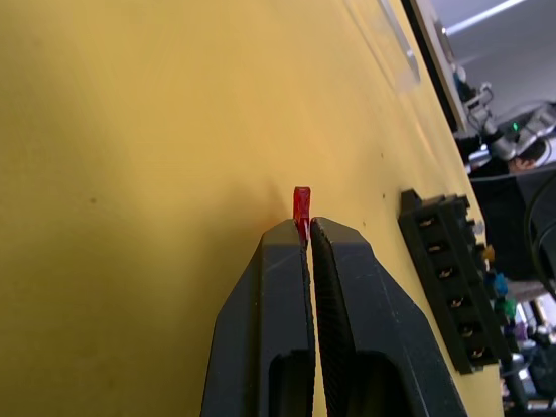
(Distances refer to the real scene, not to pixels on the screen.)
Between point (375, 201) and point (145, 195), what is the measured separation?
138mm

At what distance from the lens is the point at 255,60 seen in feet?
0.444

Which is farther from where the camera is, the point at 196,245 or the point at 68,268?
the point at 196,245

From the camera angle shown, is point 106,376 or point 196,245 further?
point 196,245

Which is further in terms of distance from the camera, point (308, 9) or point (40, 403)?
point (308, 9)

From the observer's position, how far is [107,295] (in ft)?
0.225

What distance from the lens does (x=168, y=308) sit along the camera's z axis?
0.253 ft

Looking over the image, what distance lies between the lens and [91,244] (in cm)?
6.9

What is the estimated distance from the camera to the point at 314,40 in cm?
19.3

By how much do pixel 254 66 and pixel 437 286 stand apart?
15.4cm

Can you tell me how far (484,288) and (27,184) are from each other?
21.6 centimetres

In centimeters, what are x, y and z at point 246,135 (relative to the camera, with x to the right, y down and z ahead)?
(-0.9, -2.2, 11.6)

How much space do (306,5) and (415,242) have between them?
0.448ft

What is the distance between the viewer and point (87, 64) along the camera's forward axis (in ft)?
0.258

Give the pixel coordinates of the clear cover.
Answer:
(384, 28)

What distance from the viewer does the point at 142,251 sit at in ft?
0.251

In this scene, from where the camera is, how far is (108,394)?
0.064m

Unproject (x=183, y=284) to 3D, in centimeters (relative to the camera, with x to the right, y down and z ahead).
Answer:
(-2.0, 1.6, 8.2)
